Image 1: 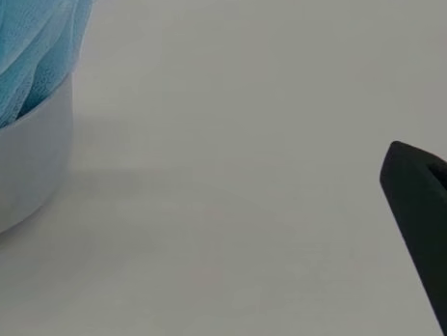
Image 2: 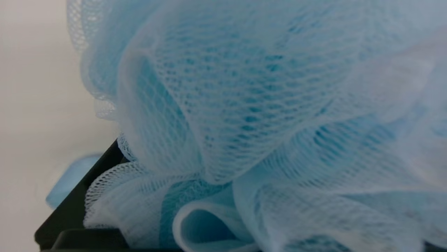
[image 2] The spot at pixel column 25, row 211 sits 7.3 in from the camera.
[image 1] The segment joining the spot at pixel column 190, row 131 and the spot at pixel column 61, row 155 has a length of 3.1 in.
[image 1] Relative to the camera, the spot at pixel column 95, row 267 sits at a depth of 9.8 in.
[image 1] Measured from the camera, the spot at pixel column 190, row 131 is 12.3 in away.
